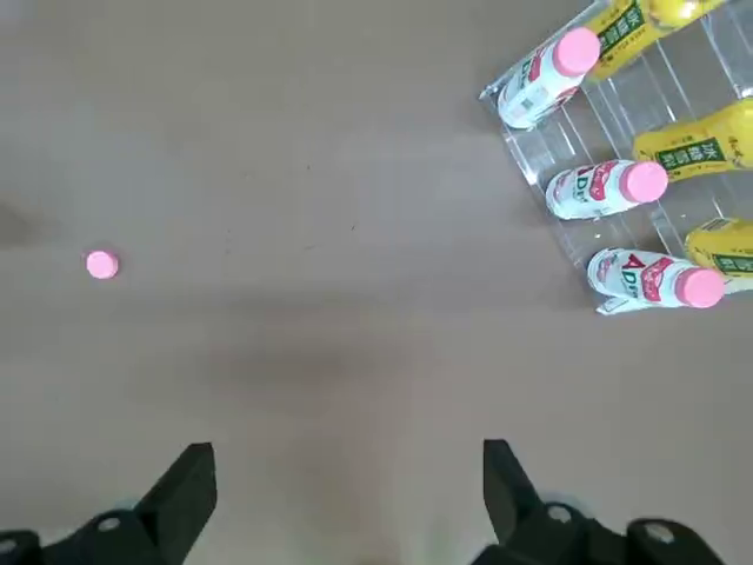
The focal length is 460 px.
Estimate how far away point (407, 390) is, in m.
0.671
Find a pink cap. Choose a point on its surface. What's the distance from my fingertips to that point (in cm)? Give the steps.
Where the fingertips would meet: at (353, 444), depth ≈ 15.6 cm
Pink cap: at (579, 47), depth ≈ 41.9 cm
Ahead = object depth - fingertip depth = 41.9 - 15.6 = 26.3 cm
Right of the fingertips ≈ 19.5 cm
Down from the fingertips ≈ -27.4 cm
Total distance = sqrt(ahead^2 + right^2 + down^2) = sqrt(26.3^2 + 19.5^2 + (-27.4)^2) = 42.7 cm
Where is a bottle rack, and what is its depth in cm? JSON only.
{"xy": [697, 70], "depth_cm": 51.5}
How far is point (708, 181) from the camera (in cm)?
56.8
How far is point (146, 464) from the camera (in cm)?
69.6
